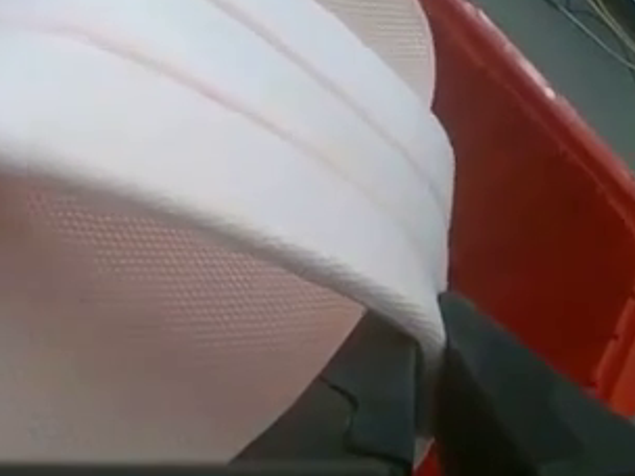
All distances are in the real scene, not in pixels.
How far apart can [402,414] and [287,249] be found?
31 mm

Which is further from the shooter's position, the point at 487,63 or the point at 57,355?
the point at 487,63

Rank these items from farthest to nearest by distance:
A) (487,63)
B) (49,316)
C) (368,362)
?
1. (487,63)
2. (49,316)
3. (368,362)

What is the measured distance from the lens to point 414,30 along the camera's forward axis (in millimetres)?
173

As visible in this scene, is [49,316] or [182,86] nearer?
[182,86]

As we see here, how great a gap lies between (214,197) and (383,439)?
0.040 meters

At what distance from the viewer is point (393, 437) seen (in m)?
0.062

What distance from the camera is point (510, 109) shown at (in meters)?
0.363

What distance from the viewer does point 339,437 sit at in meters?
0.062

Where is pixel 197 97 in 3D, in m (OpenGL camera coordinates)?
(-0.017, 0.020, -0.098)

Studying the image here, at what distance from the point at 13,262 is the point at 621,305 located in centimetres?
30.6

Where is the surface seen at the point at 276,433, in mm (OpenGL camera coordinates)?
(-4, -18, -63)

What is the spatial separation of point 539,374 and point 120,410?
9.8cm

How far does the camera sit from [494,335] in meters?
0.085

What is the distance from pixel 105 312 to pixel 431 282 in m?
0.072

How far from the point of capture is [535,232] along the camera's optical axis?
1.340ft

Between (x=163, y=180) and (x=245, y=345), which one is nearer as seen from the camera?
(x=163, y=180)

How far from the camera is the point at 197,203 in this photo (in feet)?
0.284

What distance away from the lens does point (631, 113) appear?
2.460 metres

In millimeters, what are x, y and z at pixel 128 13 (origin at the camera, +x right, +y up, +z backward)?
(-27, 32, -99)

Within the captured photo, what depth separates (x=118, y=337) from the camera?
5.62 inches

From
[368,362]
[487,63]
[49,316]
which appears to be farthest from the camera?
[487,63]

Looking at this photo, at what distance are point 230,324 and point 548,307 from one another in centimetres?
30.8
